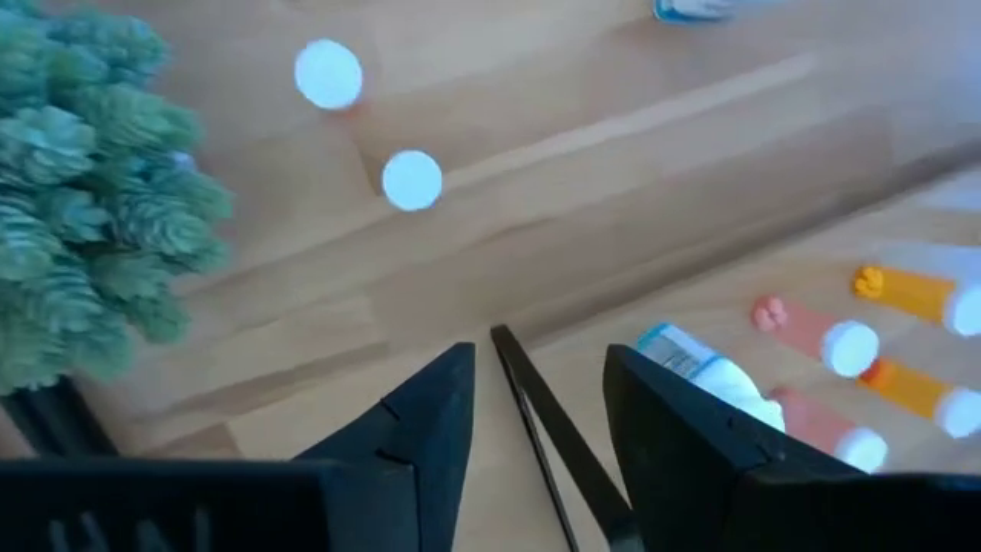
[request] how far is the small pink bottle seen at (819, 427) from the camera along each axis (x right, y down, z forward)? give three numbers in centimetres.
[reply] (19.3, 8.7, 29.1)
